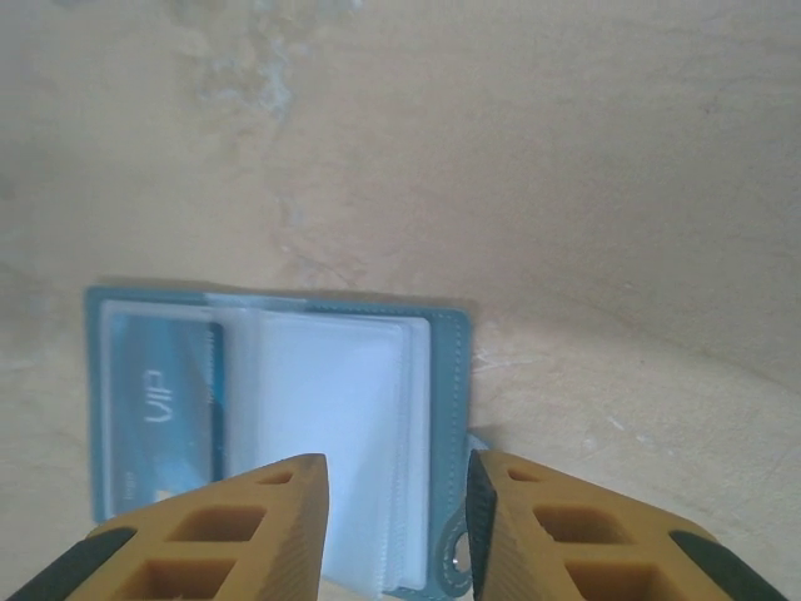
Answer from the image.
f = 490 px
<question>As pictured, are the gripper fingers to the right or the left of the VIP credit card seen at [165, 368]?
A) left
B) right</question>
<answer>B</answer>
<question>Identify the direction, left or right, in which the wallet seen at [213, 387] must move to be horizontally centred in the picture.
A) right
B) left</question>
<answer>A</answer>
